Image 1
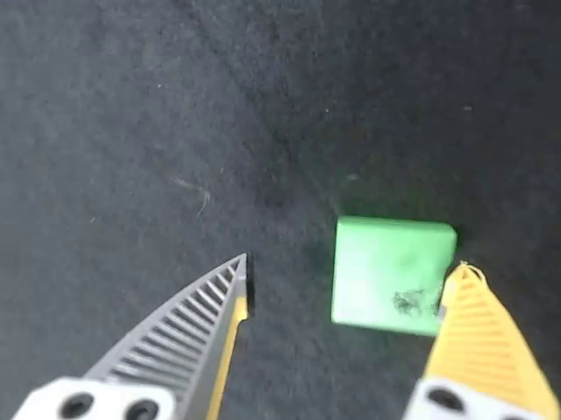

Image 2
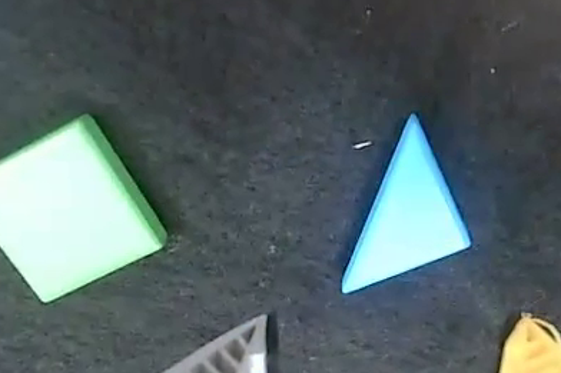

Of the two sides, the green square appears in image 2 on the left.
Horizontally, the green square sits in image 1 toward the right.
